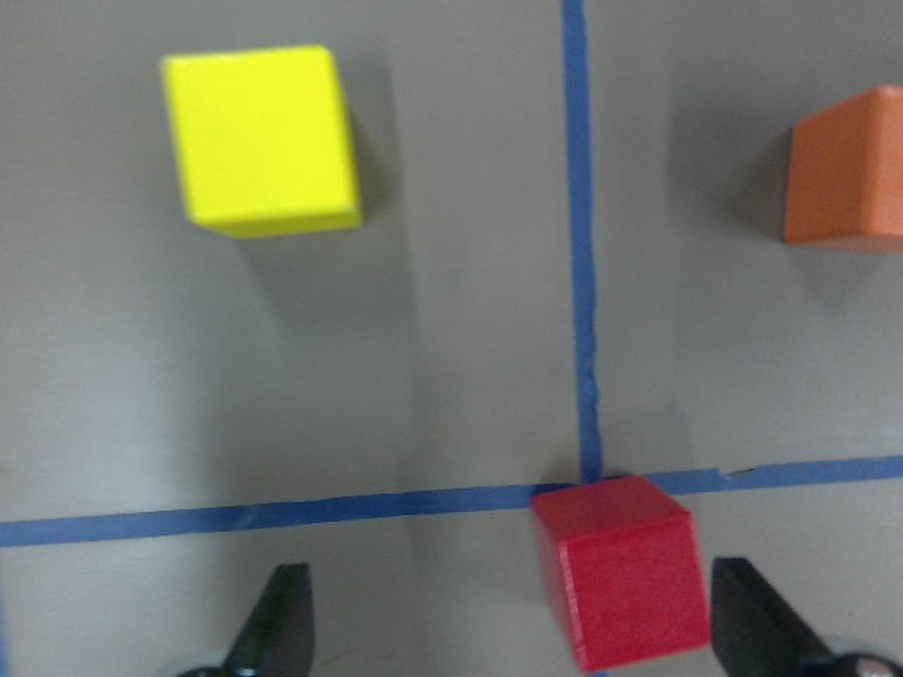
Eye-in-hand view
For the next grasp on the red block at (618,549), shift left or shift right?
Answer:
Right, as far as I can tell.
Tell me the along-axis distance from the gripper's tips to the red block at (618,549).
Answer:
Still 0.058 metres.
